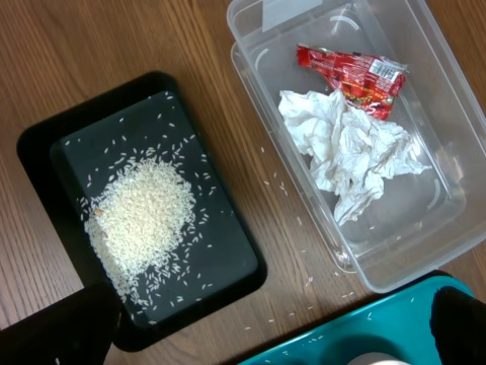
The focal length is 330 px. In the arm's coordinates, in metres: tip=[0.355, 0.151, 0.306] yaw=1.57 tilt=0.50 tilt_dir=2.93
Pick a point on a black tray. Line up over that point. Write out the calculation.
Black tray: pixel (60, 162)
Where the gripper would land: (246, 220)
Error right in the image: about -0.220 m
Error up in the image: about 0.067 m
Image right, in the arm's axes = (cos(yaw), sin(yaw)) = (cos(1.57), sin(1.57)) = (0.001, 1.000)
Image up, in the arm's axes = (-sin(yaw), cos(yaw)) = (-1.000, 0.001)
Move = error right * image right + error up * image up = -0.220 * (0.001, 1.000) + 0.067 * (-1.000, 0.001) = (-0.067, -0.220) m
Target = tip + move = (0.355, 0.151) + (-0.067, -0.220) = (0.288, -0.069) m
Length of the move = sqrt((-0.067)^2 + (-0.220)^2) = 0.230 m
Already lined up (within 0.02 m)? 0.230 >= 0.02, so no
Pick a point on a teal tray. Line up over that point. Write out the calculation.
Teal tray: pixel (387, 327)
Where the gripper would land: (246, 220)
Error right in the image: about 0.180 m
Error up in the image: about -0.137 m
Image right, in the arm's axes = (cos(yaw), sin(yaw)) = (cos(1.57), sin(1.57)) = (0.001, 1.000)
Image up, in the arm's axes = (-sin(yaw), cos(yaw)) = (-1.000, 0.001)
Move = error right * image right + error up * image up = 0.180 * (0.001, 1.000) + (-0.137) * (-1.000, 0.001) = (0.137, 0.180) m
Target = tip + move = (0.355, 0.151) + (0.137, 0.180) = (0.492, 0.331) m
Length of the move = sqrt(0.137^2 + 0.180^2) = 0.226 m
Already lined up (within 0.02 m)? 0.226 >= 0.02, so no
